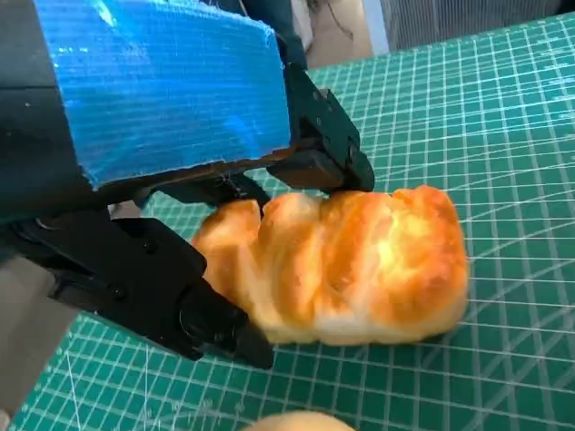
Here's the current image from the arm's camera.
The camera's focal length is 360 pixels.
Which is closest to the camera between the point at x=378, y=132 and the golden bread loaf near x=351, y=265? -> The golden bread loaf near x=351, y=265
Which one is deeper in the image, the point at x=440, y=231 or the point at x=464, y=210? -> The point at x=464, y=210
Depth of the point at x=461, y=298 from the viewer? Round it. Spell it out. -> Eleven centimetres
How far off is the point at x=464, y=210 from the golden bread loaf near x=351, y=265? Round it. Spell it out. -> Eight centimetres
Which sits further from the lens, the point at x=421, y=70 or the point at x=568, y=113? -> The point at x=421, y=70
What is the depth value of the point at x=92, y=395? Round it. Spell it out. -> Seventeen centimetres
